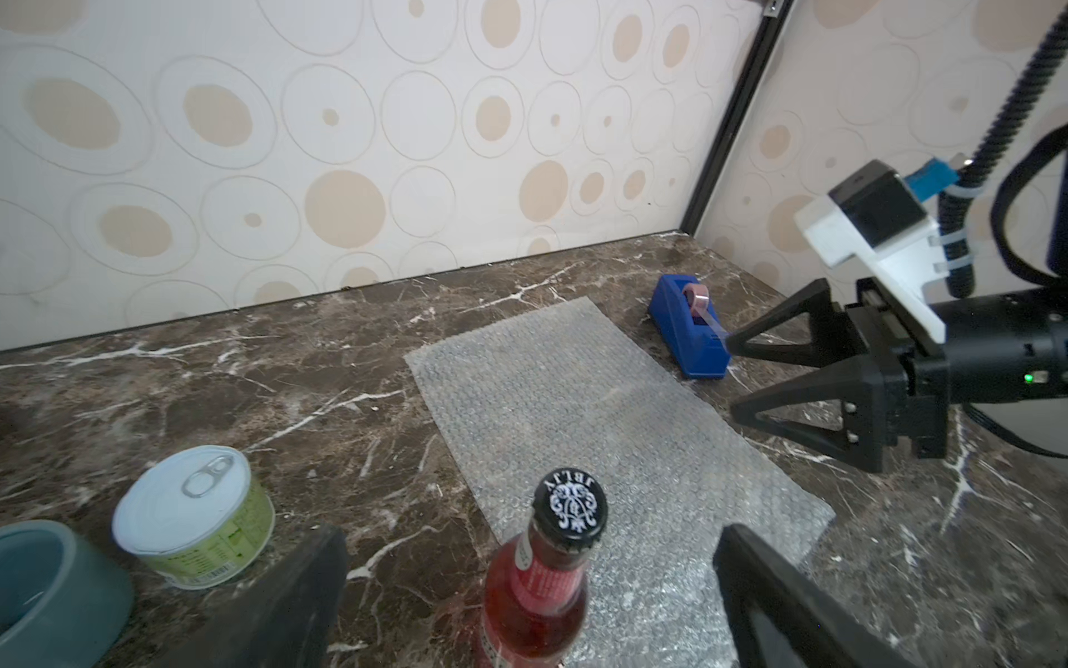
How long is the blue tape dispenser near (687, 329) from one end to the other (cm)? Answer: Taking its longest dimension, the blue tape dispenser near (687, 329) measures about 15.6 centimetres.
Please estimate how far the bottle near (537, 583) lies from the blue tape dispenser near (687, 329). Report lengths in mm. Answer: The bottle near (537, 583) and the blue tape dispenser near (687, 329) are 429 millimetres apart.
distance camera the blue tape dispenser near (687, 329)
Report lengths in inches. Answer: Relative to the camera, the blue tape dispenser near (687, 329) sits at a depth of 20.2 inches.
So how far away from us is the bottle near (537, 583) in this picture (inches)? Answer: In camera coordinates, the bottle near (537, 583) has a depth of 6.0 inches.
